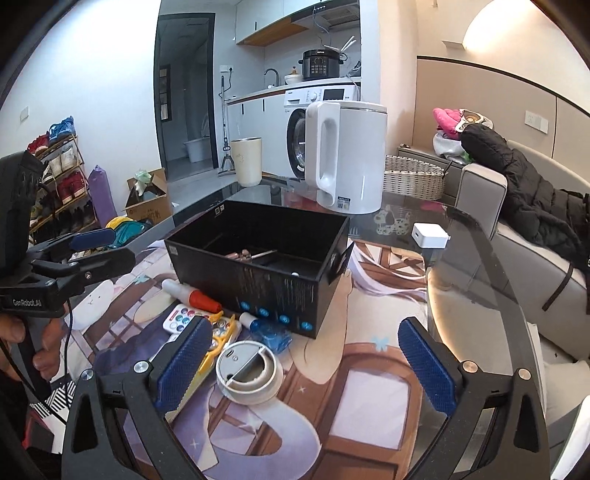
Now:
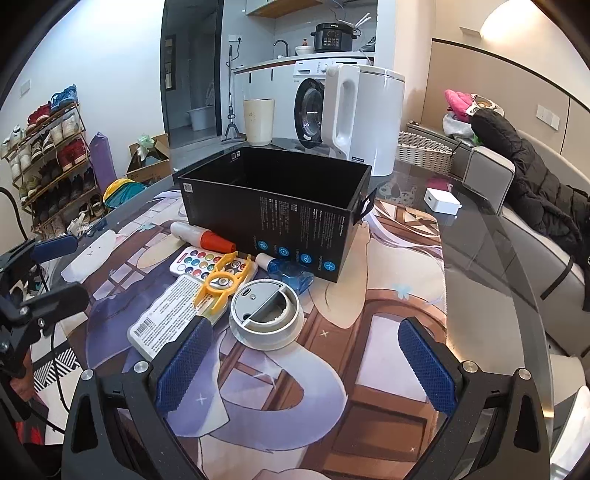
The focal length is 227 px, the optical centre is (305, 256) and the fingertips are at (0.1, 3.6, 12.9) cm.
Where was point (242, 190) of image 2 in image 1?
[220, 259]
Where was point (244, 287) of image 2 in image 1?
[227, 349]
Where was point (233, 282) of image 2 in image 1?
[218, 343]
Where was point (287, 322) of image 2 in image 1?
[266, 381]
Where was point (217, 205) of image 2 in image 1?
[200, 268]
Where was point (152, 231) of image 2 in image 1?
[147, 285]
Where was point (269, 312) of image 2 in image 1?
[250, 371]
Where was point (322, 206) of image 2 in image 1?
[292, 277]
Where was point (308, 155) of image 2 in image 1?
[286, 209]
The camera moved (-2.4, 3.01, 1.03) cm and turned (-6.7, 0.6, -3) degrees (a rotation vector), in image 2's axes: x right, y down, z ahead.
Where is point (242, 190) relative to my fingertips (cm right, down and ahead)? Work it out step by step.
Match in image 1: (220, 259)
Lens distortion: too large to triangulate
Estimated depth ~ 17.5 cm
Right of the camera ~ -5.2 cm
Down from the camera ~ -5.3 cm
From the fingertips = (right, down, depth) - fingertips = (-5.2, -5.3, 17.5) - (0.1, 3.6, 12.9) = (-5.3, -8.9, 4.6) cm
Between the fingers? no
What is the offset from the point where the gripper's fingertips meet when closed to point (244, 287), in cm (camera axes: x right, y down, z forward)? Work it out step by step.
Match in image 1: (227, 349)
Lens distortion: too large to triangulate
Estimated depth ~ 16.8 cm
Right of the camera ~ -4.7 cm
Down from the camera ~ 2.4 cm
From the fingertips = (right, down, depth) - fingertips = (-4.7, 2.4, 16.8) - (0.1, 3.6, 12.9) = (-4.8, -1.2, 3.9) cm
Between the fingers? no
